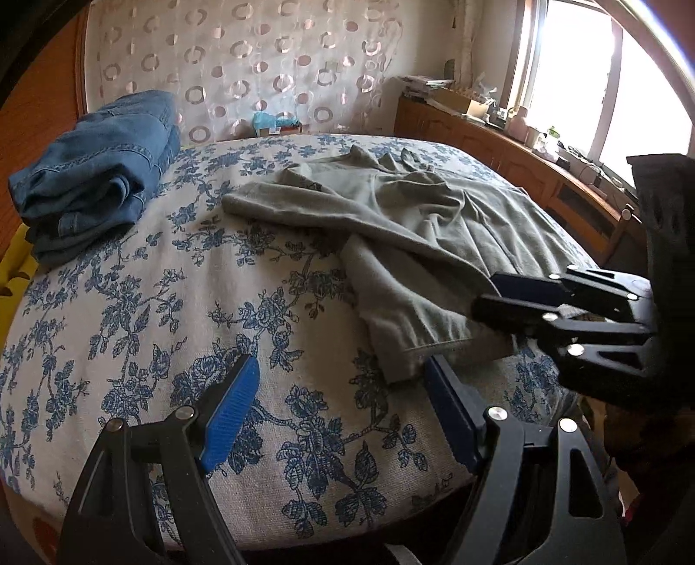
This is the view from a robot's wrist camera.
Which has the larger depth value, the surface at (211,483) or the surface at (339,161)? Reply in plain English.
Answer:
Comparing the surface at (211,483) with the surface at (339,161), the object at greater depth is the surface at (339,161).
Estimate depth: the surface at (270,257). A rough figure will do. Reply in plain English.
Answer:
The camera sees the surface at (270,257) at a depth of 17 centimeters.
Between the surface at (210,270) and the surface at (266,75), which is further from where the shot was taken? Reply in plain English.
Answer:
Comparing the surface at (210,270) and the surface at (266,75), the more distant object is the surface at (266,75).
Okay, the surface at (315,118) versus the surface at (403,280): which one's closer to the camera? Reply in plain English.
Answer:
The nearer to the camera, of the surface at (315,118) and the surface at (403,280), is the surface at (403,280).
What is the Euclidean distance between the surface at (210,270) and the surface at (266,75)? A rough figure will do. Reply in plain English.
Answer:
The actual distance between the surface at (210,270) and the surface at (266,75) is close to 189 centimeters.
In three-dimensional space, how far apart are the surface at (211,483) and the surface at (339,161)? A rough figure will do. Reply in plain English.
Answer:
Measured point to point, the surface at (211,483) and the surface at (339,161) are 31 centimeters apart.
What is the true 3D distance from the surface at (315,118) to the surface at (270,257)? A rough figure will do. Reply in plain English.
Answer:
The vector from the surface at (315,118) to the surface at (270,257) has a length of 192 centimeters.
